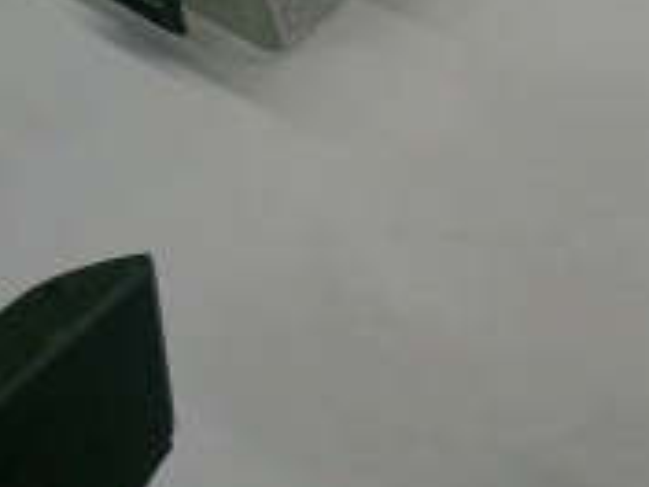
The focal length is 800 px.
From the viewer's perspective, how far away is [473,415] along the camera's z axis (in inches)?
6.34

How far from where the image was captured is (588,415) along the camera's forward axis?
6.13 inches

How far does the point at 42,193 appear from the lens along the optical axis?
21.3 centimetres

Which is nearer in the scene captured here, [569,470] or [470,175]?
[569,470]

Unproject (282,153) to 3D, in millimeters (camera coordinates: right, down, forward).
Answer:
(-10, -22, 206)

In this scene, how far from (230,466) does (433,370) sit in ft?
0.15

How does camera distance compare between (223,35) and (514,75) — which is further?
(223,35)

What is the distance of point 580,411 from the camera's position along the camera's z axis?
0.16m

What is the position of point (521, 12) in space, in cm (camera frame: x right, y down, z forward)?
(5.4, -6.4, 21.5)

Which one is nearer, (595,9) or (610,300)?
(610,300)

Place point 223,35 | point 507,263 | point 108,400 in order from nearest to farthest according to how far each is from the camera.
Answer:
point 108,400
point 507,263
point 223,35

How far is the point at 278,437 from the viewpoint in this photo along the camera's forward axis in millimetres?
168

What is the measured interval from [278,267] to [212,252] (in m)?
0.02

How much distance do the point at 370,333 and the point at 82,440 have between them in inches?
4.08

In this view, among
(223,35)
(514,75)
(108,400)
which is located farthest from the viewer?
(223,35)

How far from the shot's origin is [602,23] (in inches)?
8.17

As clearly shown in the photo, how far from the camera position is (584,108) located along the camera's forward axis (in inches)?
7.65

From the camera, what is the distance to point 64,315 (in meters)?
0.08

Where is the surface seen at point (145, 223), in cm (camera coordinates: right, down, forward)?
(-4.1, -0.5, 20.3)

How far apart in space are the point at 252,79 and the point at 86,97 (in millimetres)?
44

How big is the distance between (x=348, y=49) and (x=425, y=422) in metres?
0.11

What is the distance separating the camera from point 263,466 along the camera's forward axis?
166mm

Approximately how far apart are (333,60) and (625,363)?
0.11 m
